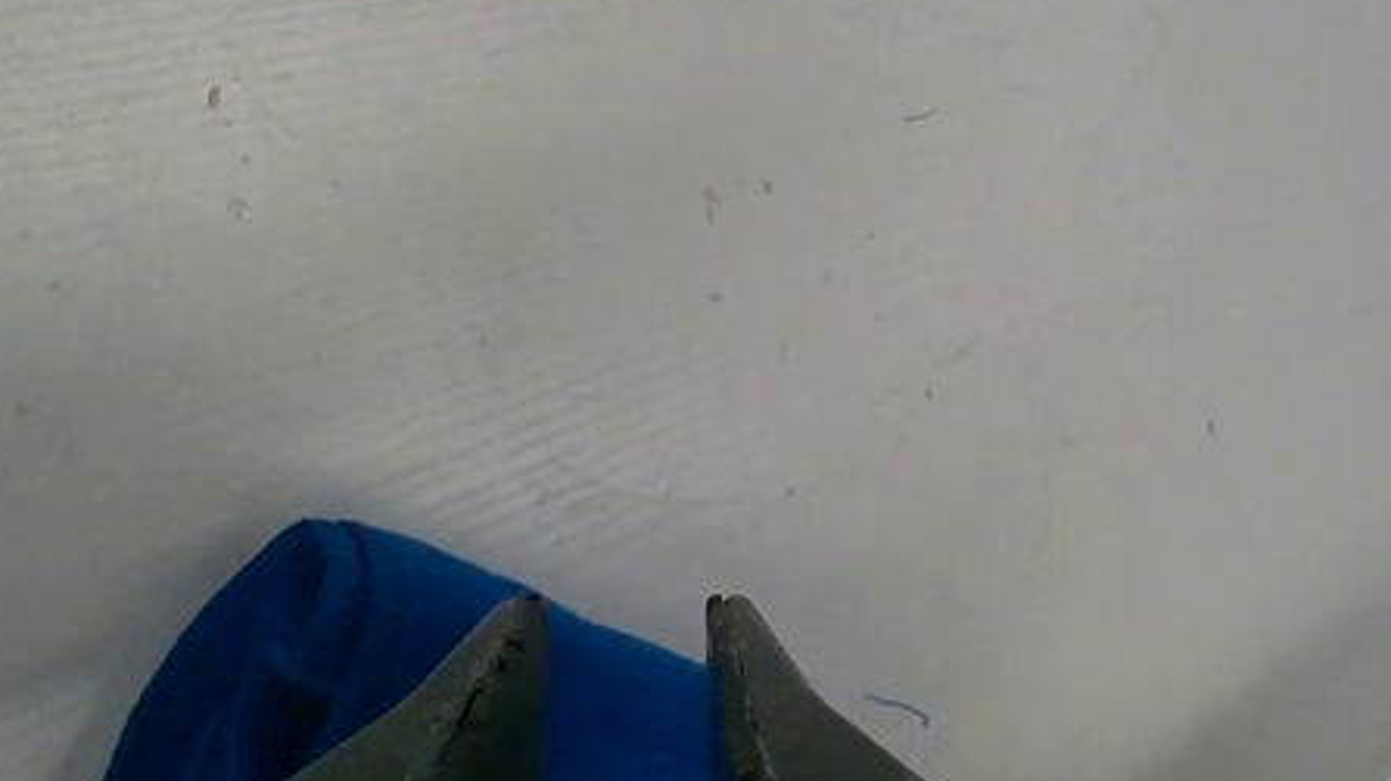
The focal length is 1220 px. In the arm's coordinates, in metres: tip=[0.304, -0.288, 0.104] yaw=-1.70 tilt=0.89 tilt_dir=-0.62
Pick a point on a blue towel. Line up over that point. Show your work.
Blue towel: at (346, 611)
Spot straight below the gripper: (394, 503)
Error right in the picture ≈ -0.015 m
Error up in the picture ≈ -0.014 m
Picture right, in the arm's axes = (cos(yaw), sin(yaw)) = (cos(-1.70), sin(-1.70)) = (-0.129, -0.992)
Picture up, in the arm's axes = (-sin(yaw), cos(yaw)) = (0.992, -0.129)
Move = error right · picture right + error up · picture up = -0.015 · (-0.129, -0.992) + (-0.014) · (0.992, -0.129) = (-0.012, 0.017) m
New position = tip + move = (0.304, -0.288) + (-0.012, 0.017) = (0.292, -0.271) m
Length of the move = √((-0.012)² + 0.017²) = 0.021 m
Already lined up (within 0.02 m)? 0.021 ≥ 0.02, so no
